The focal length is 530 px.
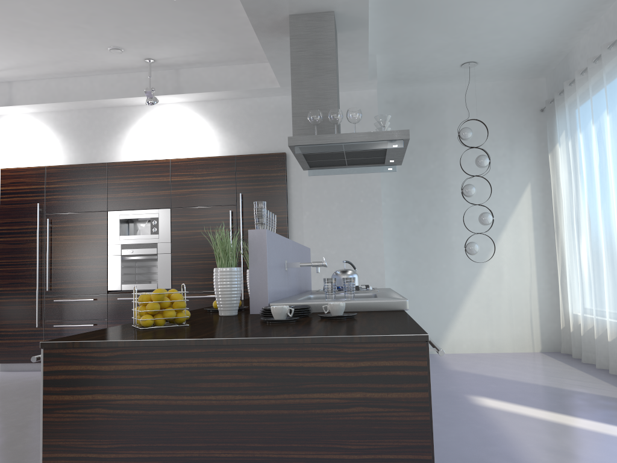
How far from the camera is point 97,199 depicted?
650cm

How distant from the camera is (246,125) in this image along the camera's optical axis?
643cm

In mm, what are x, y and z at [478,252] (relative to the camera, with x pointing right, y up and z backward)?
(2184, -274, -6854)

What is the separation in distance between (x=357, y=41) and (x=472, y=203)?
7.93 feet

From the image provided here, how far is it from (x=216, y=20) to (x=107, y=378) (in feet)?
13.7

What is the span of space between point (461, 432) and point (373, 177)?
3.36 meters

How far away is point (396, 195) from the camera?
7.03 meters

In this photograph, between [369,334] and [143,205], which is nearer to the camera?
[369,334]

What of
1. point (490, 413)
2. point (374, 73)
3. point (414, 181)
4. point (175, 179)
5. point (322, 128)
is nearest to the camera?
point (490, 413)

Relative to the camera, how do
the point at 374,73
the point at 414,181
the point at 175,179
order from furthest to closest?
the point at 414,181, the point at 175,179, the point at 374,73

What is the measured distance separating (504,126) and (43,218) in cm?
594

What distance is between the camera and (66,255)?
649 centimetres

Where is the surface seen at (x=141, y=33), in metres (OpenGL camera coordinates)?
(-1.67, 1.97, -5.32)

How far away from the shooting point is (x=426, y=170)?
276 inches

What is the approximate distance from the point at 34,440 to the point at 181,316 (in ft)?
7.09

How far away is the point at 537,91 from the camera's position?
6934 millimetres

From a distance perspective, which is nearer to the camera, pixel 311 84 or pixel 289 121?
pixel 311 84

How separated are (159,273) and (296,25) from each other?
11.1 feet

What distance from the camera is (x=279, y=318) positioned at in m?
2.26

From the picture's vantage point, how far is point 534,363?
5.92m

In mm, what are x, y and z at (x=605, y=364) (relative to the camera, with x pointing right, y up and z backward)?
(2969, -1329, -5346)

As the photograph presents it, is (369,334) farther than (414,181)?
No

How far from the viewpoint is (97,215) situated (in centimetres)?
648
